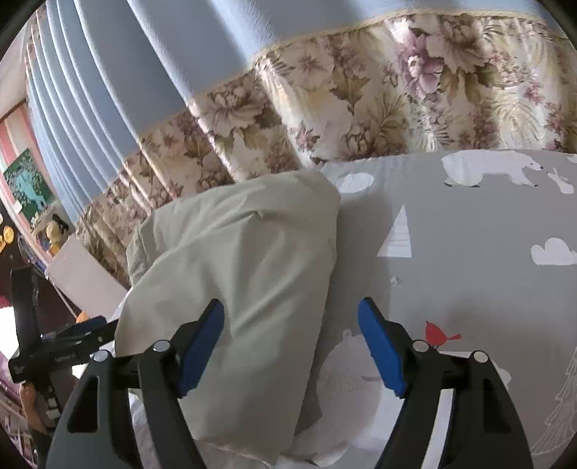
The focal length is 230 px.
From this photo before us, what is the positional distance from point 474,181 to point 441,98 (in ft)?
0.566

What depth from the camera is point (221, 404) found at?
0.328 feet

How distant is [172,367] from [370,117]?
1.615 feet

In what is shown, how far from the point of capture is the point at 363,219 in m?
0.261

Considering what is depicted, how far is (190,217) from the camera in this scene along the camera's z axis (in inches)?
9.15

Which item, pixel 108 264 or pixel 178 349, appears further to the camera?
pixel 108 264

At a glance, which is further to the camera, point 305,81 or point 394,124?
point 394,124

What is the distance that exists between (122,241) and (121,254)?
0.279 ft

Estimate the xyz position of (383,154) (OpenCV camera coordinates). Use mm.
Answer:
(211, -179, 454)

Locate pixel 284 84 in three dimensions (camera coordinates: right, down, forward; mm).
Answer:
(-8, -256, 330)

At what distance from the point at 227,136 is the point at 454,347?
1.759ft

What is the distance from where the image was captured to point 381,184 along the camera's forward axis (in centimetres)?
29.6

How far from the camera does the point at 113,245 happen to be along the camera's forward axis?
3.794ft

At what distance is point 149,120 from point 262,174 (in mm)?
347

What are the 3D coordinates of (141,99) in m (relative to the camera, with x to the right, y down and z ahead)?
(-0.378, -0.348, 0.420)

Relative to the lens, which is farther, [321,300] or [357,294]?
[357,294]

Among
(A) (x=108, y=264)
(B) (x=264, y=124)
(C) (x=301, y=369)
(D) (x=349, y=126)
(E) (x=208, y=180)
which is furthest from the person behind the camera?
(A) (x=108, y=264)

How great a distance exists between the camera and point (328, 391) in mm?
135

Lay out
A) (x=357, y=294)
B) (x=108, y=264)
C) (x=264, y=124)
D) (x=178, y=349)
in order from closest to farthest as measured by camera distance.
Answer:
(x=178, y=349) < (x=357, y=294) < (x=264, y=124) < (x=108, y=264)

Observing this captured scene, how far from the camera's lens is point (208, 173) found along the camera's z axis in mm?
629

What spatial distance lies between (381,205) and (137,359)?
0.279 metres

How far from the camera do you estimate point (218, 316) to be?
4.14 inches

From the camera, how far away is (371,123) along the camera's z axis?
41.0cm
